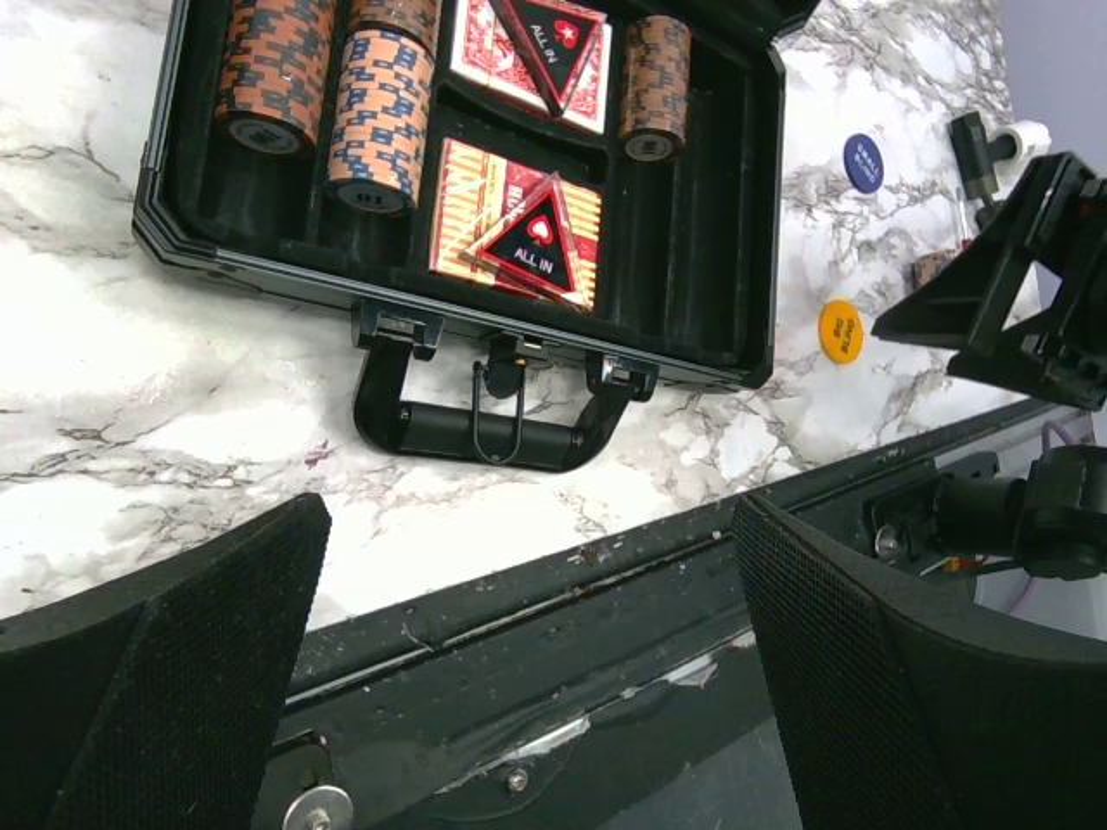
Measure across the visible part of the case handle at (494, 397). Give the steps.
Actual size ≈ 6.2 cm
Edges: (481, 463), (508, 336)
Apparent size = √((508 - 481)² + (463 - 336)²) = 130 px
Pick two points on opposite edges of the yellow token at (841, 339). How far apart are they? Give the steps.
Actual size ≈ 4.6 cm
Edges: (841, 301), (841, 362)
Apparent size = 362 - 301 = 61 px
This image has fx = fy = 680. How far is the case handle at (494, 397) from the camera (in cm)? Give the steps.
Depth = focal length · actual size / apparent size = 680 · 6.2 / 130 = 32.4 cm
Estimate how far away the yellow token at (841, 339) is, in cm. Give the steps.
Depth = focal length · actual size / apparent size = 680 · 4.6 / 61 = 51.3 cm
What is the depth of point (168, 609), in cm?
9.0
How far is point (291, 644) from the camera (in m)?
0.13
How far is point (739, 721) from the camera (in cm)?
43.2
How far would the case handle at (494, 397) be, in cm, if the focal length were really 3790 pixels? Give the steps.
Depth = focal length · actual size / apparent size = 3790 · 6.2 / 130 = 180.8 cm
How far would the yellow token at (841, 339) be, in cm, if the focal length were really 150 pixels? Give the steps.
Depth = focal length · actual size / apparent size = 150 · 4.6 / 61 = 11.3 cm
